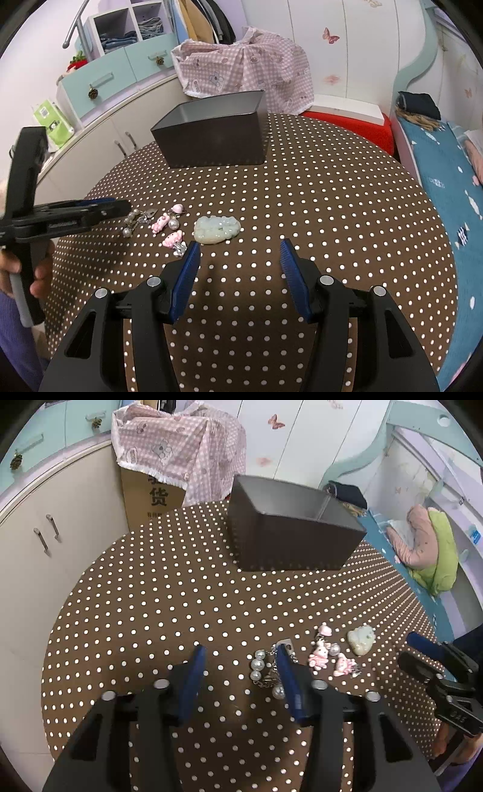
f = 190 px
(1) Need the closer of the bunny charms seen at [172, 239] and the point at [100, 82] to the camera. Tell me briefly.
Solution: The bunny charms seen at [172, 239], by the look of it.
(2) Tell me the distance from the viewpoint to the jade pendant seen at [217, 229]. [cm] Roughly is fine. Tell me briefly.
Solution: The camera is 16 centimeters from the jade pendant seen at [217, 229].
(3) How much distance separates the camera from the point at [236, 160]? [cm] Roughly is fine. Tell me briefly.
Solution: I'd say 23 centimeters.
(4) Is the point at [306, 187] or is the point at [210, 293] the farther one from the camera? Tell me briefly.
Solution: It's the point at [306, 187].
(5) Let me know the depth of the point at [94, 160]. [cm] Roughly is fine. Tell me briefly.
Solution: The point at [94, 160] sits about 63 centimeters away.
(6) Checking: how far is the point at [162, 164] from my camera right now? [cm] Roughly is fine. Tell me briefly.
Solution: Its depth is about 28 centimeters.
